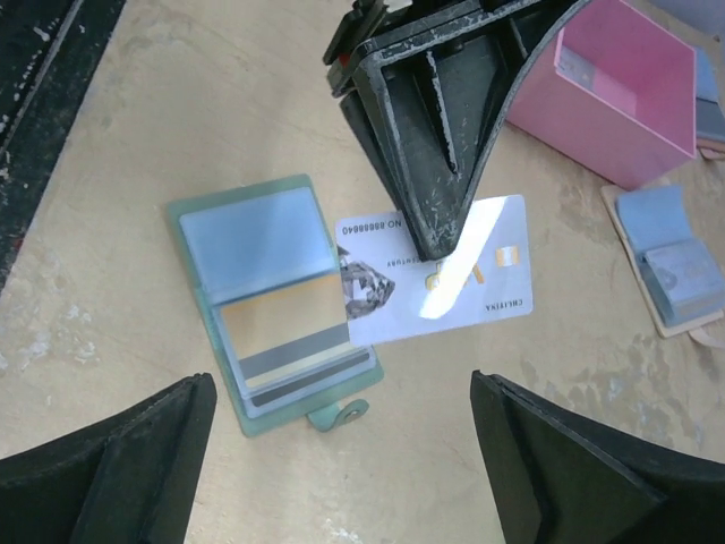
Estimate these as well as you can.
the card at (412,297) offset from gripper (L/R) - Right 0.030 m.
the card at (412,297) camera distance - 0.210 m.
